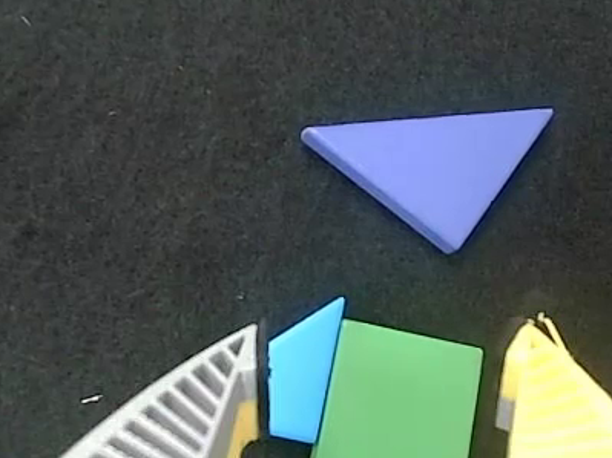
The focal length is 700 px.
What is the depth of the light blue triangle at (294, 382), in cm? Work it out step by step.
True span ≈ 2.7 cm
Edge pixels: (283, 439), (308, 316)
Span in pixels = √((308 - 283)² + (439 - 316)²) = 126 px
Distance from the camera = focal length · true span / span in pixels = 700 · 2.7 / 126 = 15.0 cm
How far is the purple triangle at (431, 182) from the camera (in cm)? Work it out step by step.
True span ≈ 3.2 cm
Edge pixels: (426, 116), (436, 248)
Span in pixels = √((436 - 426)² + (248 - 116)²) = 132 px
Distance from the camera = focal length · true span / span in pixels = 700 · 3.2 / 132 = 17.0 cm
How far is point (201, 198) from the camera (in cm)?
16.7
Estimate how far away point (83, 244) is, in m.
0.16
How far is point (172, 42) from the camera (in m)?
0.17
